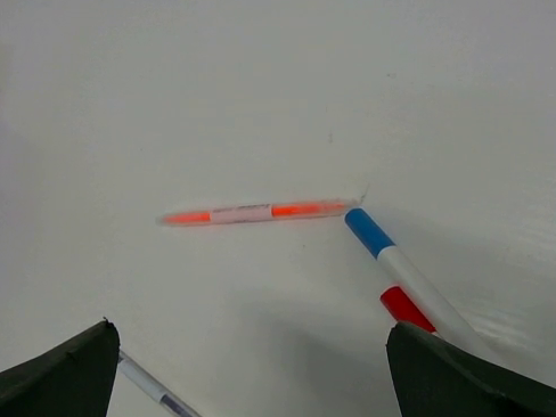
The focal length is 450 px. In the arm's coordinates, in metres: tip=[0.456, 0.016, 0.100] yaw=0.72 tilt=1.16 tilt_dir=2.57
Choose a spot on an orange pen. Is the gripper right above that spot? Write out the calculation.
Orange pen: pixel (310, 209)
Going straight down, the gripper lands at: (363, 348)
Error right in the picture ≈ -0.027 m
Error up in the picture ≈ 0.083 m
Picture right, in the arm's axes = (cos(yaw), sin(yaw)) = (cos(0.72), sin(0.72)) = (0.752, 0.659)
Picture up, in the arm's axes = (-sin(yaw), cos(yaw)) = (-0.659, 0.752)
Move = error right · picture right + error up · picture up = -0.027 · (0.752, 0.659) + 0.083 · (-0.659, 0.752) = (-0.075, 0.045) m
Target = tip + move = (0.456, 0.016) + (-0.075, 0.045) = (0.381, 0.061) m
Distance to move = √((-0.075)² + 0.045²) = 0.087 m
Lined up (within 0.02 m)? 0.087 ≥ 0.02, so no
